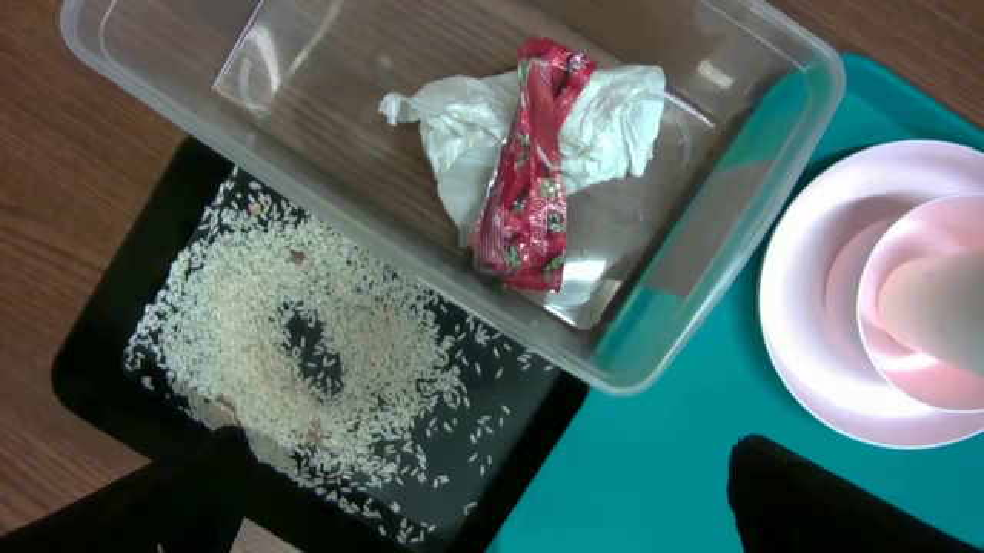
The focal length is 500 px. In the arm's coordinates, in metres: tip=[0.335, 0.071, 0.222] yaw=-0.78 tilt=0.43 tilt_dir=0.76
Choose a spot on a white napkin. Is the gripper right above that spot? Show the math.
White napkin: at (463, 108)
Going straight down, the gripper lands at: (487, 322)
Offset right in the image: about -0.013 m
Offset up in the image: about 0.118 m
Image right, in the arm's axes = (cos(yaw), sin(yaw)) = (cos(-0.78), sin(-0.78)) = (0.711, -0.703)
Image up, in the arm's axes = (-sin(yaw), cos(yaw)) = (0.703, 0.711)
Move = offset right * image right + offset up * image up = -0.013 * (0.711, -0.703) + 0.118 * (0.703, 0.711) = (0.074, 0.093) m
Target = tip + move = (0.335, 0.071) + (0.074, 0.093) = (0.409, 0.164) m
Distance to move = sqrt(0.074^2 + 0.093^2) = 0.119 m
Lined up (within 0.02 m)? 0.119 >= 0.02, so no
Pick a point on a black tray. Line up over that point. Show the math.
Black tray: at (103, 397)
Going straight down, the gripper lands at: (487, 322)
Offset right in the image: about -0.238 m
Offset up in the image: about -0.047 m
Image right, in the arm's axes = (cos(yaw), sin(yaw)) = (cos(-0.78), sin(-0.78)) = (0.711, -0.703)
Image up, in the arm's axes = (-sin(yaw), cos(yaw)) = (0.703, 0.711)
Move = offset right * image right + offset up * image up = -0.238 * (0.711, -0.703) + (-0.047) * (0.703, 0.711) = (-0.202, 0.134) m
Target = tip + move = (0.335, 0.071) + (-0.202, 0.134) = (0.133, 0.205) m
Distance to move = sqrt((-0.202)^2 + 0.134^2) = 0.242 m
Lined up before the move (within 0.02 m)? 0.242 >= 0.02, so no
